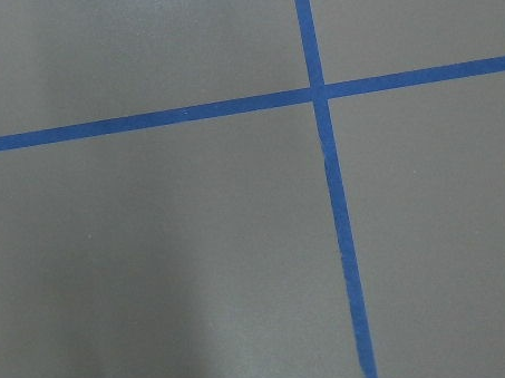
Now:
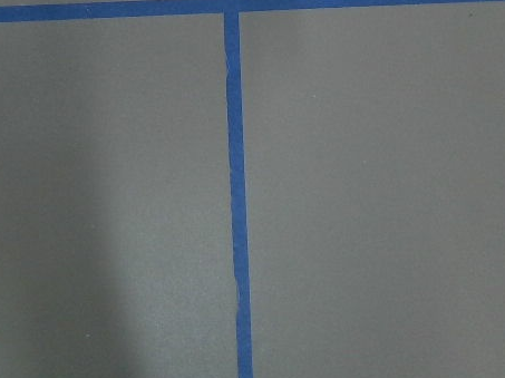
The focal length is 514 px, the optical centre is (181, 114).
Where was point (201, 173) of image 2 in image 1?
[311, 260]
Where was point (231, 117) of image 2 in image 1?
[334, 201]
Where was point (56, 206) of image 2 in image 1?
[172, 307]
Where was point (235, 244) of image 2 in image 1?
[357, 332]
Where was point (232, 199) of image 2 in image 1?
[346, 284]
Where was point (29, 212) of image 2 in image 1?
[147, 315]
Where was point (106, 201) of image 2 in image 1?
[221, 297]
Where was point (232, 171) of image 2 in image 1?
[342, 255]
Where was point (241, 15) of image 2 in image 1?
[330, 101]
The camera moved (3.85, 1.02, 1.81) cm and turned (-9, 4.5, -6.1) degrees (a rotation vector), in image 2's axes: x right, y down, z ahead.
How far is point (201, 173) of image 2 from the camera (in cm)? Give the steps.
In image 1: (311, 260)
Lens distortion: small
With the camera's turn undone = (311, 260) rotated by (9, -4.5, 6.1) degrees = (254, 185)
Shift in x = 254 - 201 = 53 px
Pixels from centre = 254 - 181 = 73 px
Depth = (focal length × move right - pixels from centre × move ahead) / shift = (514 × 3.85 - 73 × 1.81) / 53 = (1978.9 - 132.13) / 53 = 1846.77 / 53 = 34.8 cm
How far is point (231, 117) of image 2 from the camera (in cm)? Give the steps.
In image 1: (334, 201)
Lens distortion: small
With the camera's turn undone = (334, 201) rotated by (9, -4.5, 6.1) degrees = (283, 132)
Shift in x = 283 - 231 = 52 px
Pixels from centre = 283 - 181 = 102 px
Depth = (focal length × move right - pixels from centre × move ahead) / shift = (514 × 3.85 - 102 × 1.81) / 52 = (1978.9 - 184.62) / 52 = 1794.28 / 52 = 34.5 cm
